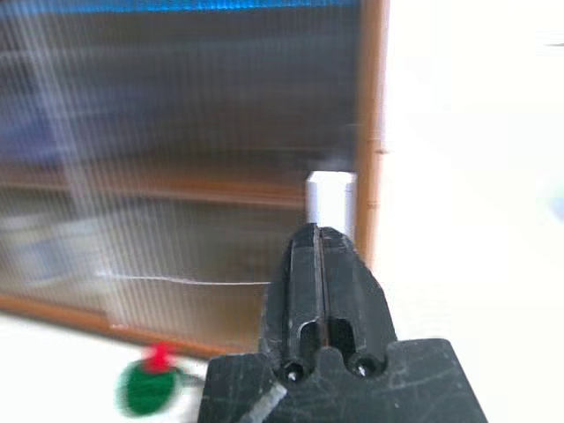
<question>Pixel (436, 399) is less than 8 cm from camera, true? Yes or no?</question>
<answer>yes</answer>
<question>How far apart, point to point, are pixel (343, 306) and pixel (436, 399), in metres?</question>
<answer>0.023 m</answer>
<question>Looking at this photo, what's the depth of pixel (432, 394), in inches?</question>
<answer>2.1 in</answer>
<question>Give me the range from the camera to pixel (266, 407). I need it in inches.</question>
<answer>2.2 in</answer>
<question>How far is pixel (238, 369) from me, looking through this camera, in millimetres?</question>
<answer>60 mm</answer>
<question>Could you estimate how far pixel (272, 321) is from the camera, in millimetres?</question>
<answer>73 mm</answer>
